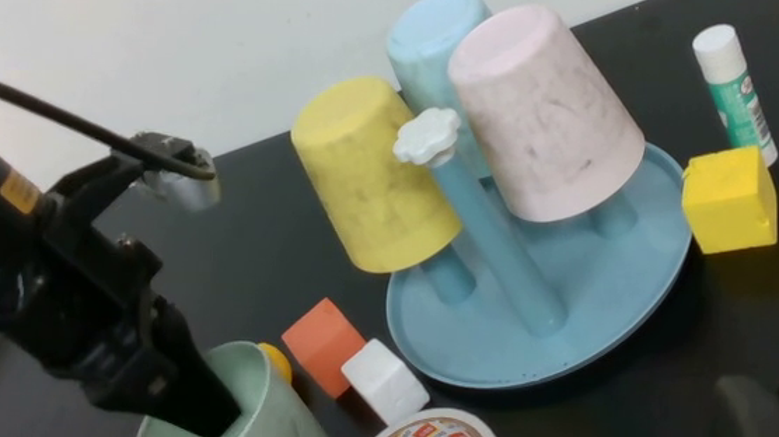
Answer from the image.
[request] What is the length of the pink cup at 563,144 at its widest or tallest, whichever is longer in cm?
[reply] 9.3
[request] Need depth of the pink cup at 563,144 from the camera. Give it in cm.
[reply] 35.6
[request] Estimate depth: the light blue cup at 429,31. Give it in cm.
[reply] 40.0
[request] Can you estimate how wide the yellow cube actually is in cm?
[reply] 4.5
[request] Quick one: is the pink cup at 563,144 under 3.4 centimeters wide?
[reply] No.
